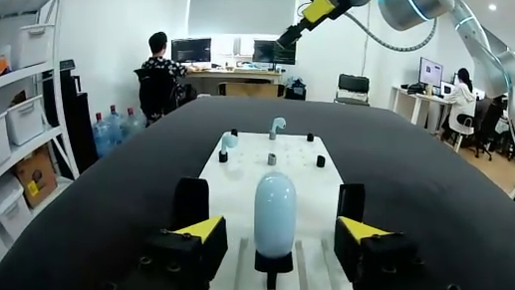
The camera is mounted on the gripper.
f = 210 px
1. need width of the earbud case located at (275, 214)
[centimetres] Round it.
2 centimetres
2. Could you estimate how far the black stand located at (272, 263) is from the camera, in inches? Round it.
4 inches
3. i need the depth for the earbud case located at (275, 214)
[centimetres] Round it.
10 centimetres
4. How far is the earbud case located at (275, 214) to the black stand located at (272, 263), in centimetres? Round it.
3 centimetres
